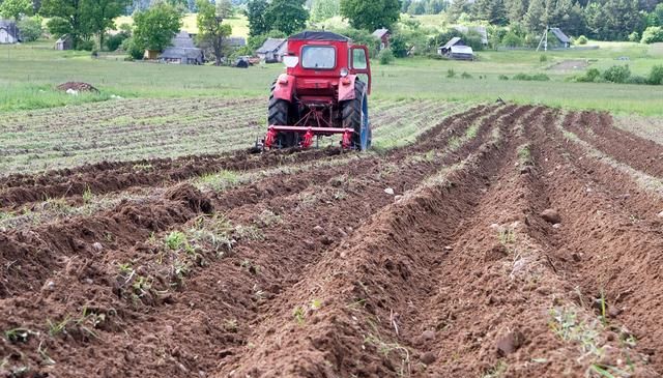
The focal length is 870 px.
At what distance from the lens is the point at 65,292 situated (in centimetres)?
595

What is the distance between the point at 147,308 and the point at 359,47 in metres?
11.8

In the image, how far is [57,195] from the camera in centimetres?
1077

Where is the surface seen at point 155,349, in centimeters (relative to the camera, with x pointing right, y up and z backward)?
(-111, -102, -549)

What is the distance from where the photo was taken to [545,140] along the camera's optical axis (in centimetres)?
2209

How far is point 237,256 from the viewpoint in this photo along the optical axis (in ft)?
25.9

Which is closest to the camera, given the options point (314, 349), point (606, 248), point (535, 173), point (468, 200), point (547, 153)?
point (314, 349)

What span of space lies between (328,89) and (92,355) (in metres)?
12.6

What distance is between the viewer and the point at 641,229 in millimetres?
9195

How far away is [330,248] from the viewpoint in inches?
349

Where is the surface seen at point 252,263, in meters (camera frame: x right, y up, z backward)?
(-0.71, -0.67, -7.75)

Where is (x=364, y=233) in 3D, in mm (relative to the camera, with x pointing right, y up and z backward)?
(341, -466, -9047)

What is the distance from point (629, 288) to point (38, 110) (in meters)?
23.1

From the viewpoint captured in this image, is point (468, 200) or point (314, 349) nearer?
point (314, 349)

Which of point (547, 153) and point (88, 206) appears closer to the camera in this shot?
point (88, 206)

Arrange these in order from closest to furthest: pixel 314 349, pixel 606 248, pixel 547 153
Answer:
pixel 314 349 < pixel 606 248 < pixel 547 153

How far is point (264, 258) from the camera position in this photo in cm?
800

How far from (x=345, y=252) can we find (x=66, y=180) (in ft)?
16.9

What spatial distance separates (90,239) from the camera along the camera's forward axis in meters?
7.70

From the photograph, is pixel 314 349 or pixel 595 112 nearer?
pixel 314 349

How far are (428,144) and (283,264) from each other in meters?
12.1

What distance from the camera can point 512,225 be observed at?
920 centimetres

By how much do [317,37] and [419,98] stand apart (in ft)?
81.5
